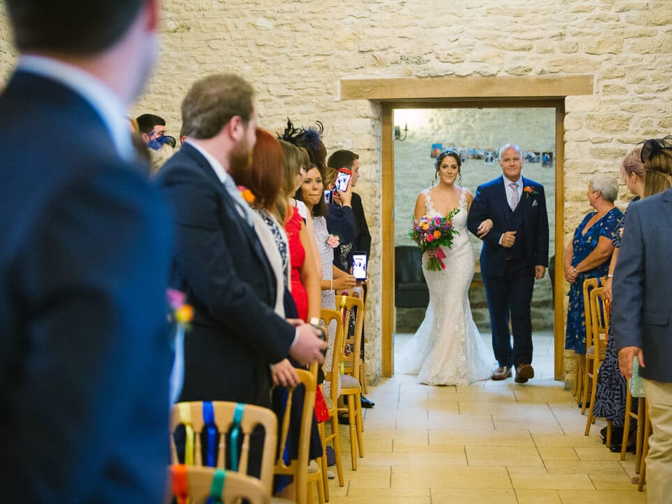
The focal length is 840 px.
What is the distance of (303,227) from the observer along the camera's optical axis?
3966mm

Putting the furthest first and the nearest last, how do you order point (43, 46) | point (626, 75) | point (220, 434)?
point (626, 75) > point (220, 434) > point (43, 46)

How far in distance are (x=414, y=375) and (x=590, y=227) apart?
2.18 m

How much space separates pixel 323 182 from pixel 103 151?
13.6 ft

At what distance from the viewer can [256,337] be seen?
236 centimetres

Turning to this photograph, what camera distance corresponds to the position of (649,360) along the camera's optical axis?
348 cm

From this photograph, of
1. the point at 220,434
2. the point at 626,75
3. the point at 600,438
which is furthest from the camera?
the point at 626,75

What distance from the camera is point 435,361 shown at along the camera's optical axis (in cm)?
712

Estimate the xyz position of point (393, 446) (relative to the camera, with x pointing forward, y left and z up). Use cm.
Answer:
(521, -35, -121)

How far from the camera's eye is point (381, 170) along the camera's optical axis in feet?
23.9

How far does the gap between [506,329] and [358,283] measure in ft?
6.15

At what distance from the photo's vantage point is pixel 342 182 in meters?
5.88

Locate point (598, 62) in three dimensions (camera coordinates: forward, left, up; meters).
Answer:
(6.67, -2.08, 1.50)

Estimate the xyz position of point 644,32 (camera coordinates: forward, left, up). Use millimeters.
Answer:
(6616, -2432, 1731)

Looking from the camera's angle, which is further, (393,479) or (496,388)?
(496,388)

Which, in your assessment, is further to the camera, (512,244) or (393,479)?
(512,244)

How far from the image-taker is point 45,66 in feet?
2.80

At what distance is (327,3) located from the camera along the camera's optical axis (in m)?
6.91

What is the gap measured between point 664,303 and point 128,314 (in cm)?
306

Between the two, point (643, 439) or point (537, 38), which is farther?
point (537, 38)

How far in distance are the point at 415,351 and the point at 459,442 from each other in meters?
2.31

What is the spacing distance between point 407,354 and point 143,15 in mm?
7079

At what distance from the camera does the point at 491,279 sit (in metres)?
7.22
